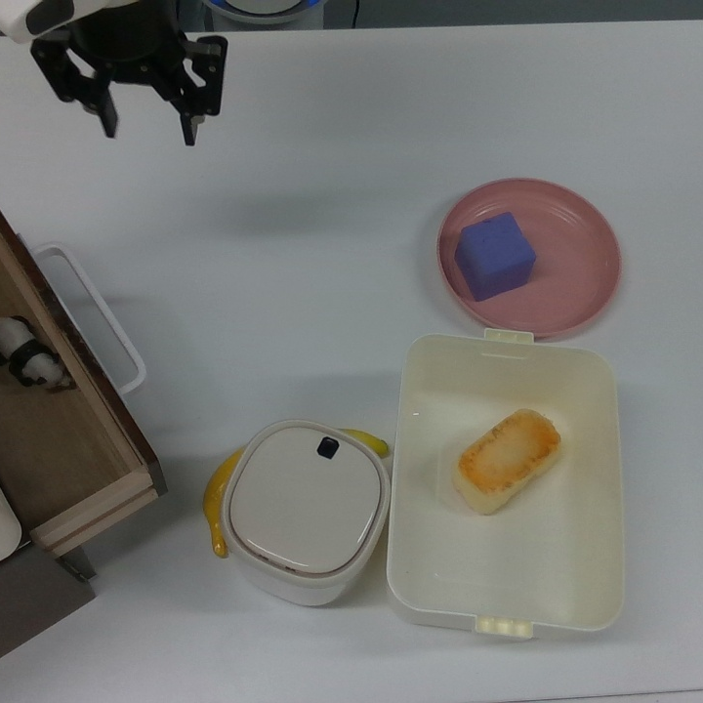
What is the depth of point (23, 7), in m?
0.51
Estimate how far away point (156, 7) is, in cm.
57.1
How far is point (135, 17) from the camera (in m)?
0.56
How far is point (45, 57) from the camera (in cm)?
63.4
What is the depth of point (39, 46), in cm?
62.4
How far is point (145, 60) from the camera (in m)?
0.62
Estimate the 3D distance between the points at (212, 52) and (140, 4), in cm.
7.8
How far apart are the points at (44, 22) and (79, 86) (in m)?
0.15
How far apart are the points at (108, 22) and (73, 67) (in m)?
0.12
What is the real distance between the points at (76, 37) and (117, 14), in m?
0.05
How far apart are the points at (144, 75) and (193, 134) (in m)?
0.09
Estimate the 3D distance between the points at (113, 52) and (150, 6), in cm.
4.2
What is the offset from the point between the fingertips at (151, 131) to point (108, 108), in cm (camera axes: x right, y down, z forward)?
-3.0, -1.2, -2.3
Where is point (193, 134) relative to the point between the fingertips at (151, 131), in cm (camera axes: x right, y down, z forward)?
3.7, 0.6, -1.4
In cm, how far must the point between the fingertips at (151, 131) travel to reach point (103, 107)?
4.8
